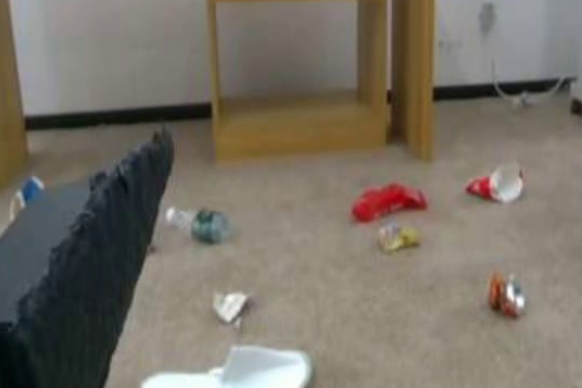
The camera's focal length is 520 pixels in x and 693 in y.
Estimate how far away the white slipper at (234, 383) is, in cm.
82.3
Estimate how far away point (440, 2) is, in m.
2.277
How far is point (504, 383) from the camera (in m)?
0.844
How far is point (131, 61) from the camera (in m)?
2.064
